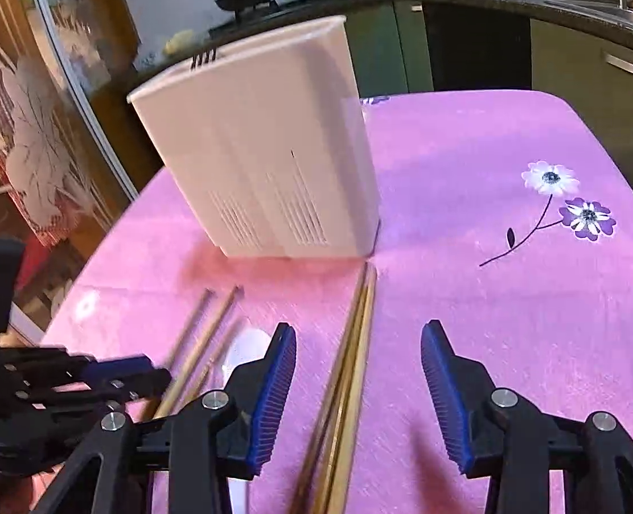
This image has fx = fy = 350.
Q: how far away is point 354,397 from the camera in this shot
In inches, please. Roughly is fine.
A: 7 inches
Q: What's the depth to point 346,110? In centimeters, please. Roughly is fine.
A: 18 centimeters
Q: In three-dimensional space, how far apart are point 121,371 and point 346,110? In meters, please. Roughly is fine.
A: 0.21 meters
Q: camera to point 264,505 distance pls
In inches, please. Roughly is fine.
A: 6 inches
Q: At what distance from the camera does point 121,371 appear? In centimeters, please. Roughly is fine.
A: 20 centimeters
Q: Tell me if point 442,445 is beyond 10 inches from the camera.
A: no
